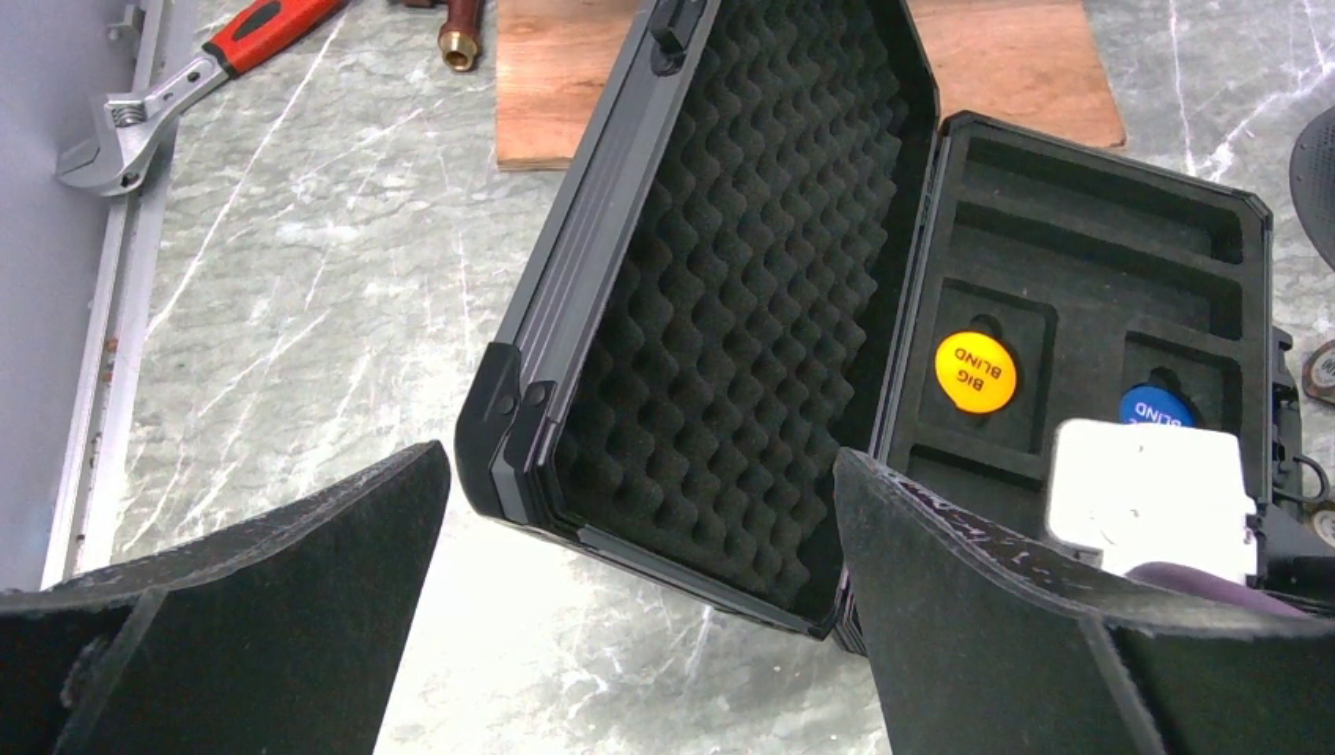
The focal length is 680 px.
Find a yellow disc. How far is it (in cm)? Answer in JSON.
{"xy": [975, 365], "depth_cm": 38.6}
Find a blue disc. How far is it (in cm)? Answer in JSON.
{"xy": [1151, 405], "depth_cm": 38.4}
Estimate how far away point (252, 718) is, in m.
0.08
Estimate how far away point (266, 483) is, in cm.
37.9
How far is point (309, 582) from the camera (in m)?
0.09
